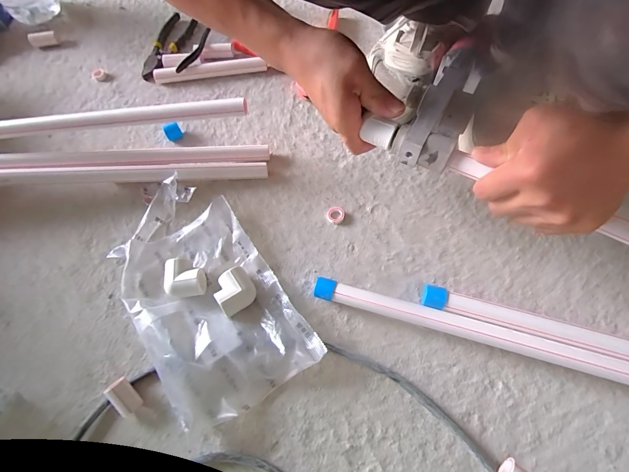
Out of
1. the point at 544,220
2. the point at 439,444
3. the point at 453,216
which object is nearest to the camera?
the point at 544,220

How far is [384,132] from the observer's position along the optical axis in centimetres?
32.8

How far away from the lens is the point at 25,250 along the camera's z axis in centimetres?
41.2

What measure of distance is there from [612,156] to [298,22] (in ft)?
0.924

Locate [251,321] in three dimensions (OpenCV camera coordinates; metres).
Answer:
(-0.067, 0.091, 0.349)

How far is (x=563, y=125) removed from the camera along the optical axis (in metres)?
0.243

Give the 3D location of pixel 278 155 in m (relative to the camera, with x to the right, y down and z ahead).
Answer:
(-0.050, -0.111, 0.453)

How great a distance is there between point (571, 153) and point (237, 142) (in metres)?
0.381

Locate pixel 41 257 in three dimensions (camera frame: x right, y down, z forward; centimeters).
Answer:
(-33.6, 2.7, 40.4)

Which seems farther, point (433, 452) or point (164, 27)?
point (164, 27)

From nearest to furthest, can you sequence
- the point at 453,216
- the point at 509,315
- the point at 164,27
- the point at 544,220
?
1. the point at 544,220
2. the point at 509,315
3. the point at 453,216
4. the point at 164,27

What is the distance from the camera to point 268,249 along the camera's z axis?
15.62 inches

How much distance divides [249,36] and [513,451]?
1.506 ft

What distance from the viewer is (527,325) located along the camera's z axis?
0.345 m

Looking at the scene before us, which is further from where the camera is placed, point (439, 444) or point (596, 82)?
point (439, 444)

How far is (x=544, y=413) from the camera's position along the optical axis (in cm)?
30.9

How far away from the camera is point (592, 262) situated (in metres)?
0.370

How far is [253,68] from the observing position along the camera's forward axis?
0.528m

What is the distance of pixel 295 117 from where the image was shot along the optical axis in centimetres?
48.3

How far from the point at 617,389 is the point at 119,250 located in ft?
1.760

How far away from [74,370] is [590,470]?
50.2 centimetres

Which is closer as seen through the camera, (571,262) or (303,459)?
(303,459)

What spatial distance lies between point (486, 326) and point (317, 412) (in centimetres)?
19.4
